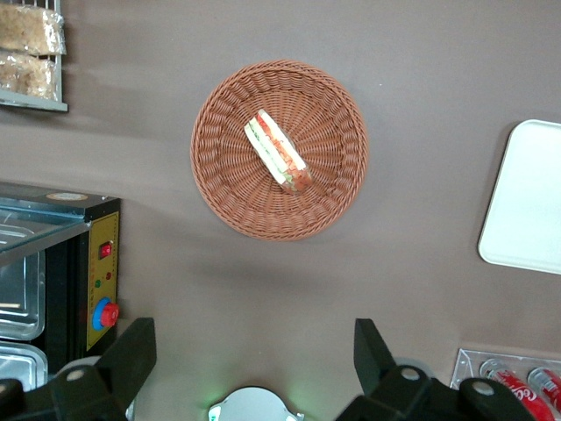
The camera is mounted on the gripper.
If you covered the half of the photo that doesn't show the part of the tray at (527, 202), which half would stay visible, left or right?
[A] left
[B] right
[B] right
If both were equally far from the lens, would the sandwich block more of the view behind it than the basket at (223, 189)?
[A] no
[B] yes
[A] no
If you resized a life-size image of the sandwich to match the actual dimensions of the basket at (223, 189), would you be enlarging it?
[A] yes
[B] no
[A] yes
